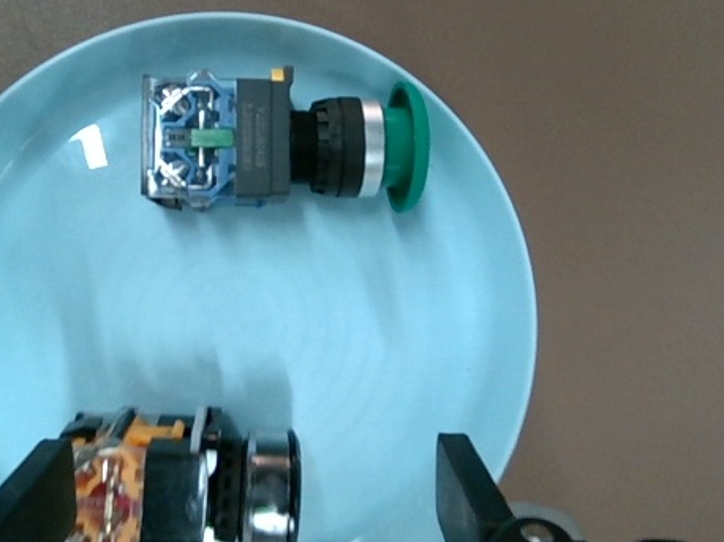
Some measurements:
end effector advance needed to reach the light blue plate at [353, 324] (millimeters): 37
fingertip-to-light blue plate lateral offset (millimeters; count right as positive): 28
